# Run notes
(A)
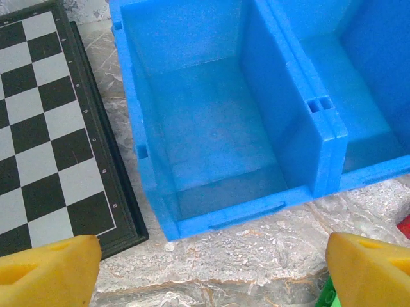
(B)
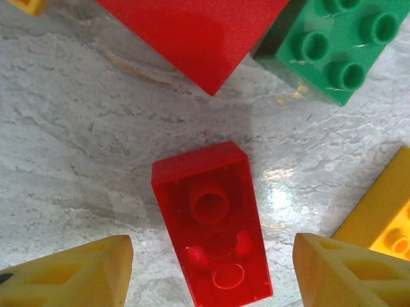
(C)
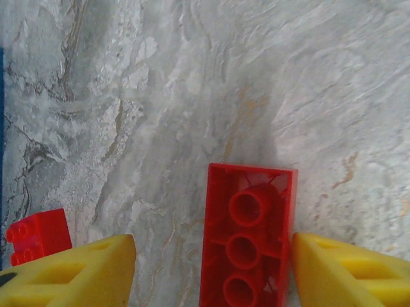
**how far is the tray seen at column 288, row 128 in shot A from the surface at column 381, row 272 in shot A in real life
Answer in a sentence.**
It's about 19.3 cm.

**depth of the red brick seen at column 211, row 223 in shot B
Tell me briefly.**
Roughly 8.8 cm.

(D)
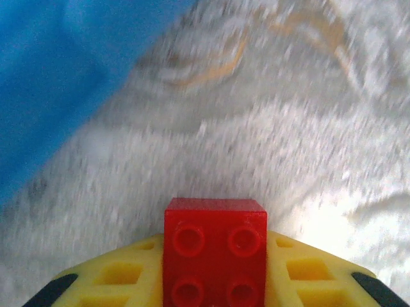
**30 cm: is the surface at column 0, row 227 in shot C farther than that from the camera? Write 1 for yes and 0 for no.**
0

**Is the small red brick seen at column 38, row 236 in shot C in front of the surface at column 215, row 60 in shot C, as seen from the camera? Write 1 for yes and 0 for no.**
0

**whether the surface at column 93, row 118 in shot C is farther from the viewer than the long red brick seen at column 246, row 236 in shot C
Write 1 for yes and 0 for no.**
1

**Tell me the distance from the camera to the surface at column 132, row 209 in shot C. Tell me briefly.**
Looks like 14.5 cm.

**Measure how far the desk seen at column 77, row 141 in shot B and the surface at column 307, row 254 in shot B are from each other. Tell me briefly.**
Close to 8.8 cm.

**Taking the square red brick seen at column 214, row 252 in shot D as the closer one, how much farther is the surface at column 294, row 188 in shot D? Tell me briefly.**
Around 2.4 cm, I think.

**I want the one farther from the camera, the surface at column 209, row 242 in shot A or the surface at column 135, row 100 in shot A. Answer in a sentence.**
The more distant is the surface at column 209, row 242 in shot A.

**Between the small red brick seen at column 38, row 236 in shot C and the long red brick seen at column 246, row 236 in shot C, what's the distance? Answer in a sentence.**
That's roughly 13.5 cm.

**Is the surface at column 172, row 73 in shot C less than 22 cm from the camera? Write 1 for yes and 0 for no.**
1

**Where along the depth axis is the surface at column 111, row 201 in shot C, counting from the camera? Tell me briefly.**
Around 15.3 cm.

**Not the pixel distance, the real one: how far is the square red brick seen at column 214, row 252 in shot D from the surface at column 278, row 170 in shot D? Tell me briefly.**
4.1 cm

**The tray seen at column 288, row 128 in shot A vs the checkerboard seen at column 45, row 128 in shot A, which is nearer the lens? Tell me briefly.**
The tray, it seems.

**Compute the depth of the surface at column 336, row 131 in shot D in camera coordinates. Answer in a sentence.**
The surface at column 336, row 131 in shot D sits about 9.6 cm away.

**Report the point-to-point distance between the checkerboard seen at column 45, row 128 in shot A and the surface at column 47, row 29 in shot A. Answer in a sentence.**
I'd say 15.3 cm.

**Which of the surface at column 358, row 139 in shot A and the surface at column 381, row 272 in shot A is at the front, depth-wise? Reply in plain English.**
The surface at column 381, row 272 in shot A, by the look of it.

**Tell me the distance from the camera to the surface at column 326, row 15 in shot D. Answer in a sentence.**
I'd say 9.4 cm.

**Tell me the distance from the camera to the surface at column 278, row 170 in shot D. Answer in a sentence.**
The camera is 9.6 cm from the surface at column 278, row 170 in shot D.

